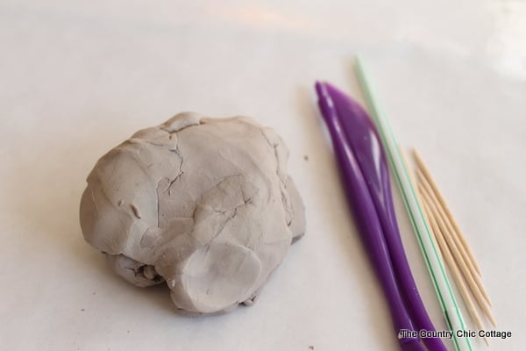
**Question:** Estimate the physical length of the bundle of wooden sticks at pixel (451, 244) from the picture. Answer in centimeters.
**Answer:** Roughly 7.9 cm.

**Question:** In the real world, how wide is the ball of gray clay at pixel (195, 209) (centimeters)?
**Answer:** Roughly 7.5 cm.

